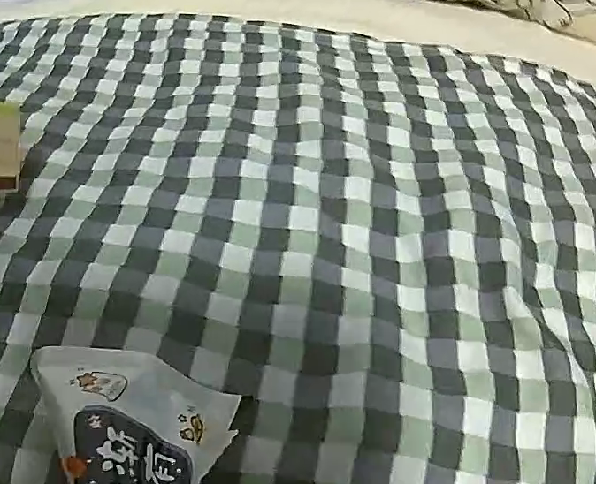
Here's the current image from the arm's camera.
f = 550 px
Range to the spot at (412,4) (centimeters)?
33.3 centimeters or so.

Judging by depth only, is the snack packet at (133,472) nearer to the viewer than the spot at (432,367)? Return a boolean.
true

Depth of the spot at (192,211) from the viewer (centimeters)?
Depth: 17.9 centimeters.

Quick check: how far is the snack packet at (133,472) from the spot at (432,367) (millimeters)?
The distance is about 87 millimeters.

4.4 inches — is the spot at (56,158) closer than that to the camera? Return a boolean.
false

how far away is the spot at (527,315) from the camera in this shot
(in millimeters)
About 161 millimeters.

